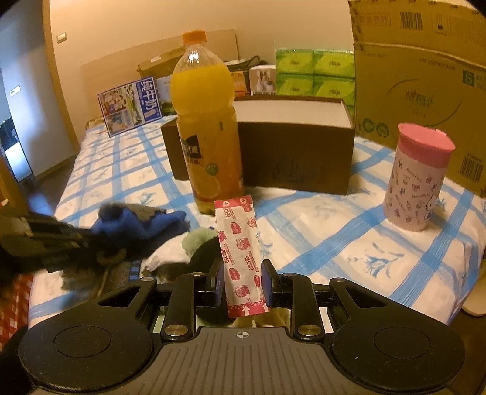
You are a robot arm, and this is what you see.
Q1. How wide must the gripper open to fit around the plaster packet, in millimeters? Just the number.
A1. 24

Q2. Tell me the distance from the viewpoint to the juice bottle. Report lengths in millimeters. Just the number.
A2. 278

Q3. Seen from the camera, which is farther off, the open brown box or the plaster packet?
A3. open brown box

